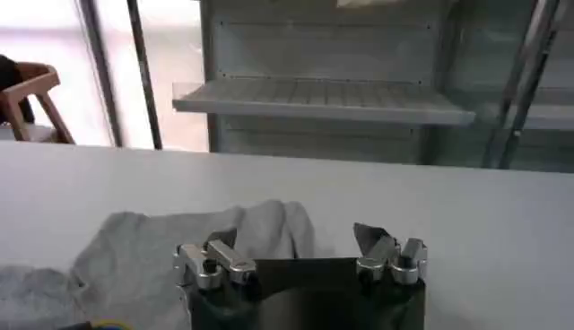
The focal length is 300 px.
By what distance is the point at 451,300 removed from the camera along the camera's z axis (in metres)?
0.191

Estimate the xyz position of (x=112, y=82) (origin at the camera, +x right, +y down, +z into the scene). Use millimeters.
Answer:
(-968, -481, 1602)

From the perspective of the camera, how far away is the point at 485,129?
810mm

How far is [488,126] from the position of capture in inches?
31.49

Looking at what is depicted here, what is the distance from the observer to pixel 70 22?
1511mm

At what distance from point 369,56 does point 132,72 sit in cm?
123.0

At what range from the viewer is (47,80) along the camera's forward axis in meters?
1.299

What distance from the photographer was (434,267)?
21.7 centimetres

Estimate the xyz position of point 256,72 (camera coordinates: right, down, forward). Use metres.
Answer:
(-0.128, -0.375, 1.132)

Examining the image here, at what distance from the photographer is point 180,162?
0.374 m

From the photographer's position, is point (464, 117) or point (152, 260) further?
point (464, 117)

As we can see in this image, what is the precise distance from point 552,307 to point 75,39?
2028mm

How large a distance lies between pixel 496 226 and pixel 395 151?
3.444 feet

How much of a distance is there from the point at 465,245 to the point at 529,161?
4.351ft

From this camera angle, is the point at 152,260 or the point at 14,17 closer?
the point at 152,260

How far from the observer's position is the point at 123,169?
0.355m

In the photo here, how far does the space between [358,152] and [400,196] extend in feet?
3.317

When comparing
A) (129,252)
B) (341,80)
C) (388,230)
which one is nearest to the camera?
(129,252)

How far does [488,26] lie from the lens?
0.828 meters

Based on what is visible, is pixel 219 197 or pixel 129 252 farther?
pixel 219 197

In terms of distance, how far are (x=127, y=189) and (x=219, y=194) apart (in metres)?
0.098

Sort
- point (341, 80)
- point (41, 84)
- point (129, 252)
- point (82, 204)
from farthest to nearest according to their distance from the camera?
point (41, 84) > point (341, 80) > point (82, 204) > point (129, 252)

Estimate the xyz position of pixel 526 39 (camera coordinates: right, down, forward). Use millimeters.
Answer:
(537, -296, 667)
